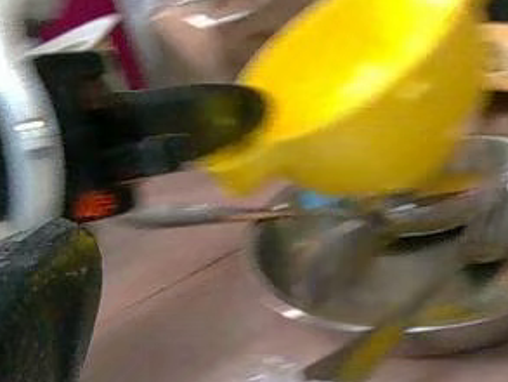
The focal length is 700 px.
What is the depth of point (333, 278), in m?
0.324
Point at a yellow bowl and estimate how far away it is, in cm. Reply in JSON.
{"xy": [338, 72], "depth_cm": 30.2}
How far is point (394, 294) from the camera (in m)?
0.304
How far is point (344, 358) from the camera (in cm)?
21.3
